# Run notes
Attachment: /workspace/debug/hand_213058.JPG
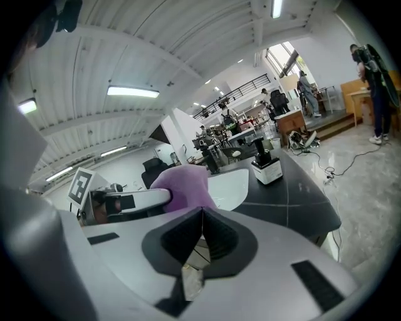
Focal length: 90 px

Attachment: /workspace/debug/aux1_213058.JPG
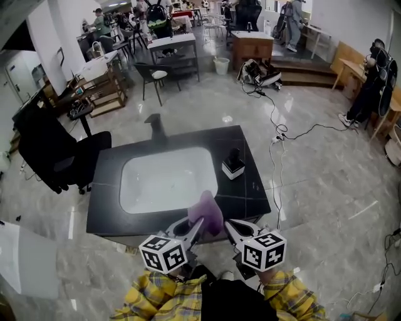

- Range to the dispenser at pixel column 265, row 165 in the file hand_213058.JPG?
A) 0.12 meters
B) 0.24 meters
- B
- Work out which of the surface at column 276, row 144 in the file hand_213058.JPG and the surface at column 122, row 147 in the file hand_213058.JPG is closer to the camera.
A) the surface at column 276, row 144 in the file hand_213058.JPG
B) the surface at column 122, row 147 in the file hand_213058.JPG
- A
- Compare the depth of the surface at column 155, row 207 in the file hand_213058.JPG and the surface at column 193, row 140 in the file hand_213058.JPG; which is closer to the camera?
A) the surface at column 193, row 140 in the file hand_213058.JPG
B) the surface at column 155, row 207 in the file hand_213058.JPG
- B
